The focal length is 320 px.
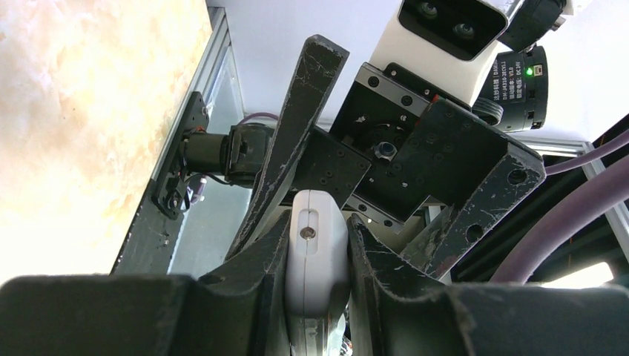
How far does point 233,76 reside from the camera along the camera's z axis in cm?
70.6

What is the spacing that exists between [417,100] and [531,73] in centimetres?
9.7

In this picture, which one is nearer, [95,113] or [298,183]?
[298,183]

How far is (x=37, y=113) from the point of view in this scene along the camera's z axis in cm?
22.9

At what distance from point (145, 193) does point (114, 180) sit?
6.5 cm

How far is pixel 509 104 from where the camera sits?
20.9 cm

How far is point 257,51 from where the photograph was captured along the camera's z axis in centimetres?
68.7

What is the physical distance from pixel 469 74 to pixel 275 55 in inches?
23.69

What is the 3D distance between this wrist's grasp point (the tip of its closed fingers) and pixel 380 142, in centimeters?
6.6

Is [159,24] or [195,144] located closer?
[159,24]

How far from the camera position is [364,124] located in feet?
0.61

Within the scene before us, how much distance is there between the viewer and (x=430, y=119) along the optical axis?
16.1 centimetres

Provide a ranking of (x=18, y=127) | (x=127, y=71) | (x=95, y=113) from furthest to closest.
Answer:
(x=127, y=71) > (x=95, y=113) > (x=18, y=127)

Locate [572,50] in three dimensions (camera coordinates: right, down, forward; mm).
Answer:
(515, -260, 646)

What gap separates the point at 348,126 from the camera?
0.624 ft

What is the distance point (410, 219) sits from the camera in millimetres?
210

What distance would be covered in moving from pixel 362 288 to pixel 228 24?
683mm

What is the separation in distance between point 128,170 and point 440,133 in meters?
0.33

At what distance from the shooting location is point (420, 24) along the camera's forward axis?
151 millimetres

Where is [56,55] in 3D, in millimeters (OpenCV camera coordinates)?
(-200, -93, 240)

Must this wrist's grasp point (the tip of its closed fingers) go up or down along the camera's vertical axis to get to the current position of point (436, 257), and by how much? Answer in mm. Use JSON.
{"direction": "down", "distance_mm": 20}

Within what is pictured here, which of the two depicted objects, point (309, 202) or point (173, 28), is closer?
point (309, 202)

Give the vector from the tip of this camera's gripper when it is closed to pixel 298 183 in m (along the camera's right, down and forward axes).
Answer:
(-0.013, -0.016, 0.054)

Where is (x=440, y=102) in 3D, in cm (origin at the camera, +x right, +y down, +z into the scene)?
(5.9, -3.7, 15.6)

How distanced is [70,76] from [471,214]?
30.9 centimetres

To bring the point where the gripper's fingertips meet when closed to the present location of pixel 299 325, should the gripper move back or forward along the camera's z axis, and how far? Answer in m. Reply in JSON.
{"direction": "back", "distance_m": 0.051}

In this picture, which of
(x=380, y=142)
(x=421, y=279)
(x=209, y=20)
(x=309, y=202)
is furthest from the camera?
(x=209, y=20)
